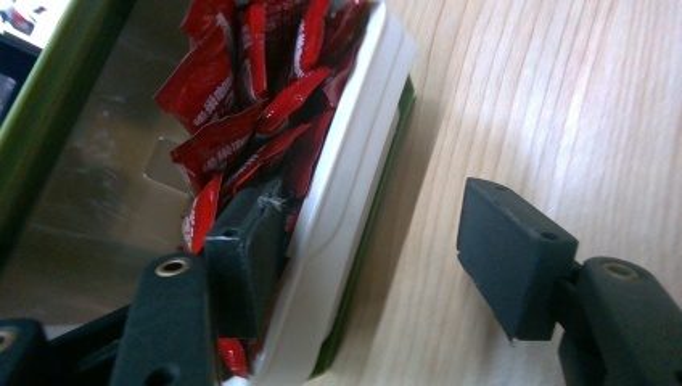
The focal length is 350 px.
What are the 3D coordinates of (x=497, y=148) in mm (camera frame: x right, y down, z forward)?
(61, -17, 136)

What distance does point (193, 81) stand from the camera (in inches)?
3.45

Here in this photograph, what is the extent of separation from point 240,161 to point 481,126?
0.332ft

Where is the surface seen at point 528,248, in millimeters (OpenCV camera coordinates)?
(38, 11, 71)

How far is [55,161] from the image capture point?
9.8cm

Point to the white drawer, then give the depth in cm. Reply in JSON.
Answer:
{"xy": [346, 200], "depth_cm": 10.8}

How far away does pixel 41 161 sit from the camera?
0.093 m

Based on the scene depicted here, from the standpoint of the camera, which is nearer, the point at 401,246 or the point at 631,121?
the point at 631,121

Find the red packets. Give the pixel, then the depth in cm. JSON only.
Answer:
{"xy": [225, 137], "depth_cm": 9.0}

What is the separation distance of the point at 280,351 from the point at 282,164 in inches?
1.94

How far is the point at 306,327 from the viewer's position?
102mm

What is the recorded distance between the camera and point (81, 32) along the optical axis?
0.094 m

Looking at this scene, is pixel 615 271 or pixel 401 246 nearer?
pixel 615 271

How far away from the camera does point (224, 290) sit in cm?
7.0

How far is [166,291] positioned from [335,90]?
74mm

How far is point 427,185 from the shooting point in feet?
0.505

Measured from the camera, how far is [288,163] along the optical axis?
0.095 meters

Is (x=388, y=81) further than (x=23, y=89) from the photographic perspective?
Yes

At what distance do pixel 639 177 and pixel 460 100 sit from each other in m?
0.076
